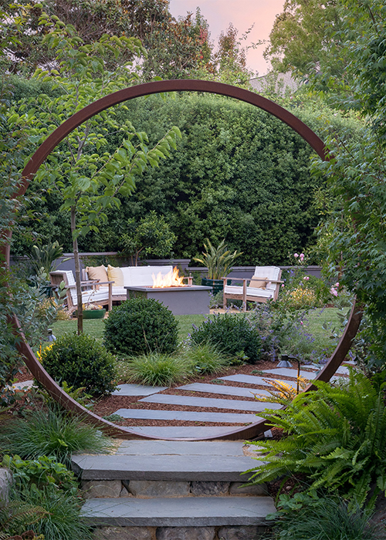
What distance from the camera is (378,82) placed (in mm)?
2518

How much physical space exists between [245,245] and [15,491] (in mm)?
11191

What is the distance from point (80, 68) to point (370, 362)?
3.96 meters

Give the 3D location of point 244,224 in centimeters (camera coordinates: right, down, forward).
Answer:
(138, -123, 1280)

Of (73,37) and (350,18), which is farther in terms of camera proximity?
(73,37)

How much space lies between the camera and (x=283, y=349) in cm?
560

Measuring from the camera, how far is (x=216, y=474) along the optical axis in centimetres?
254

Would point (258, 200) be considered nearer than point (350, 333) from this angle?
No

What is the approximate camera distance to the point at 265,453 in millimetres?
2869

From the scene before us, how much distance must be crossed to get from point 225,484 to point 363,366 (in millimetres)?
1468

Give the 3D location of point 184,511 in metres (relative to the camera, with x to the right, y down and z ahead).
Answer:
(-0.04, 1.19, 2.36)

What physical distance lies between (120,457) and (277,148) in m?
11.8

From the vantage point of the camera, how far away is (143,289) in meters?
8.45

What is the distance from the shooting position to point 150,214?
11906 millimetres

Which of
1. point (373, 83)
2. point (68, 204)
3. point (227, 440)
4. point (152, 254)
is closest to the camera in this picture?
point (373, 83)

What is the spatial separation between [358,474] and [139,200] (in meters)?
10.2

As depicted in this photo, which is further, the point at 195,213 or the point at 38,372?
the point at 195,213

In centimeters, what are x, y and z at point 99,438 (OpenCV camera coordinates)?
(-58, 104, 295)

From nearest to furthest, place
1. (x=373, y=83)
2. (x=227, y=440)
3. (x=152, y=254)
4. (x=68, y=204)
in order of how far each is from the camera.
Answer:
(x=373, y=83)
(x=227, y=440)
(x=68, y=204)
(x=152, y=254)

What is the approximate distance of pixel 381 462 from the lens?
230cm

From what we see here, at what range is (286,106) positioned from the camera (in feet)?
44.7

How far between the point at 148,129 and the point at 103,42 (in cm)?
722

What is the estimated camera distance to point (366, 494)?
216 cm
